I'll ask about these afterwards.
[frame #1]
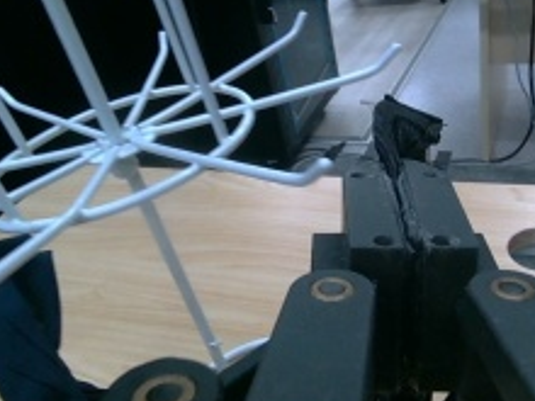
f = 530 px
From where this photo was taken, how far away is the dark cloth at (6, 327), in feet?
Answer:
Roughly 0.6 ft from the viewpoint.
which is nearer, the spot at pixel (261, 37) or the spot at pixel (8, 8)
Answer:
That would be the spot at pixel (8, 8).
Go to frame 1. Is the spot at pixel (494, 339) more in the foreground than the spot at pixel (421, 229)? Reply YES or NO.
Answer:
YES
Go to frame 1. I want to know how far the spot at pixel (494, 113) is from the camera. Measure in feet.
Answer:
About 5.1 ft.
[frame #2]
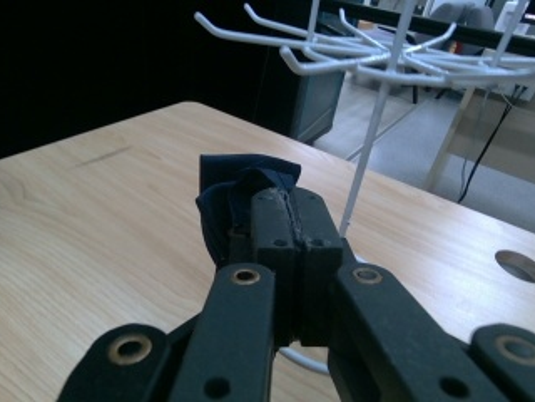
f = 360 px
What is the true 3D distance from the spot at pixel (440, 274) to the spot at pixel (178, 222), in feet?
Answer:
Roughly 0.9 ft in a straight line.
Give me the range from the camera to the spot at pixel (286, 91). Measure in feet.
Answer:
About 4.9 ft.
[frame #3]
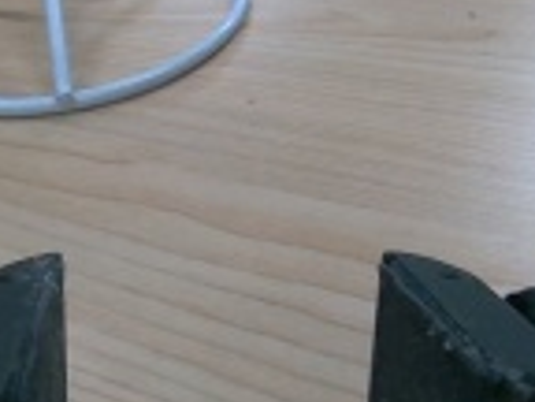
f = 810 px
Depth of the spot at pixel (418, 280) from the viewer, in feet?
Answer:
Approximately 0.3 ft.
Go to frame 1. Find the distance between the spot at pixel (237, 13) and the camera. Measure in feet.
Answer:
That's 4.6 ft.
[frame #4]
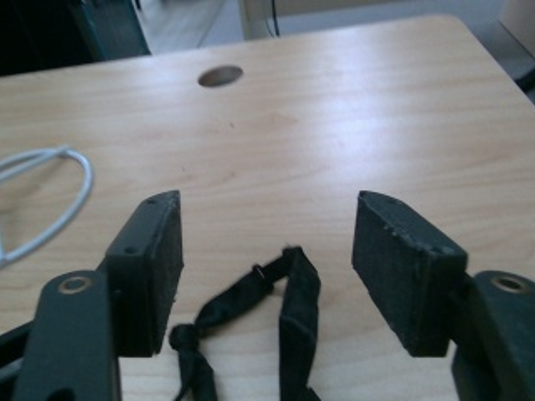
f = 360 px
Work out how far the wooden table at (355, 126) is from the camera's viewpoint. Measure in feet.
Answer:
Approximately 0.9 ft.
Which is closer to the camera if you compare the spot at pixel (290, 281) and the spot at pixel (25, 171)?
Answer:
It looks like the spot at pixel (290, 281) is nearer.
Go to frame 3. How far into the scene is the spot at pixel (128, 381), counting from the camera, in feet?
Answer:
It's roughly 0.6 ft from the lens.
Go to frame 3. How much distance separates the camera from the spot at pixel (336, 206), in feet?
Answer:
About 0.7 ft.
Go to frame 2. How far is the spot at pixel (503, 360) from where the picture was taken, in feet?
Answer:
That's 0.2 ft.
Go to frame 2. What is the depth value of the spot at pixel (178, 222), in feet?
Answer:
It's 1.2 ft away.
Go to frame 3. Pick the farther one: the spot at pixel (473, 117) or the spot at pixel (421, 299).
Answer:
The spot at pixel (473, 117) is deeper.
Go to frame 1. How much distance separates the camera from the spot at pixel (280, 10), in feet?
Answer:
5.3 ft, roughly.
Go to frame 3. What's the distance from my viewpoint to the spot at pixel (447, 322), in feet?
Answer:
That's 0.3 ft.
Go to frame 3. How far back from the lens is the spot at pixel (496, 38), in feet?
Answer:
Close to 0.9 ft.
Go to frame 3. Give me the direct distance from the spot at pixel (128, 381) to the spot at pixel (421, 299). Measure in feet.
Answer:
About 0.3 ft apart.
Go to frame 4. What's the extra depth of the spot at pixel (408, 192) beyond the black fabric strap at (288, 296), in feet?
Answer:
Roughly 0.3 ft farther from the camera.
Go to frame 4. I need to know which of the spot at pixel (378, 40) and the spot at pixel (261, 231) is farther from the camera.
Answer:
The spot at pixel (378, 40).
